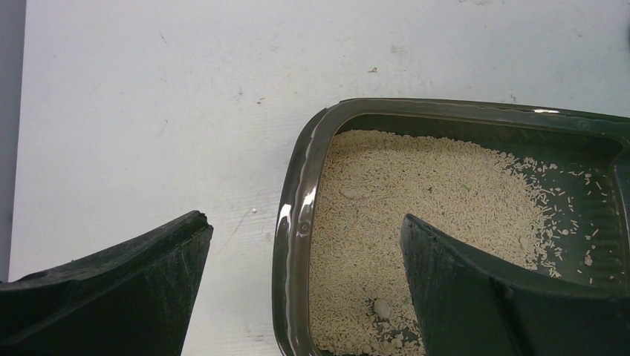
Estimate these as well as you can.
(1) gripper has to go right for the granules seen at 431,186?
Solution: Yes.
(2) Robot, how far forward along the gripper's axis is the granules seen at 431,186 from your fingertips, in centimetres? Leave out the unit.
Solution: 12.7
